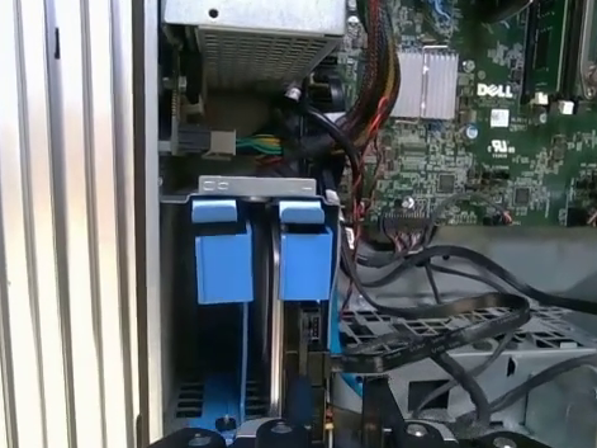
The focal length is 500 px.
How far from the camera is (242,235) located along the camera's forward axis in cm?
18.9

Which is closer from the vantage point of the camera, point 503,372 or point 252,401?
point 252,401

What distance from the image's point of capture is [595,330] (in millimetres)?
305

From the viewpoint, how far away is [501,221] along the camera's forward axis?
1.132 feet

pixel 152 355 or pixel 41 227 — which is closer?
pixel 152 355

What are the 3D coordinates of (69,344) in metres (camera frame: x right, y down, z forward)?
(-0.152, 0.080, 0.328)

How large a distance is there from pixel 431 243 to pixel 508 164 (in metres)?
0.08

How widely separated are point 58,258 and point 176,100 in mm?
179

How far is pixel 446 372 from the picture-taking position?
10.79 inches

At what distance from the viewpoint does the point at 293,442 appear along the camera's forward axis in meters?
0.10

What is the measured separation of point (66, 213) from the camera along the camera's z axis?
0.32 metres

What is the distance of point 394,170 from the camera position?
0.34 metres

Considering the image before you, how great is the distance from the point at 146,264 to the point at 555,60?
0.28 metres

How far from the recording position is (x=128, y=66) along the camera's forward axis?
31.8 centimetres

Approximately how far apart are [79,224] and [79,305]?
0.176 feet

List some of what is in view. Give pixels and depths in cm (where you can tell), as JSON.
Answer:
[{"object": "disk", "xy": [303, 264], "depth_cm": 19.3}, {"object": "perforated metal cage", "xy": [449, 326]}]

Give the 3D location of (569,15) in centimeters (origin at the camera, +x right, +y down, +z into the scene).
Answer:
(17.5, -13.4, 32.7)
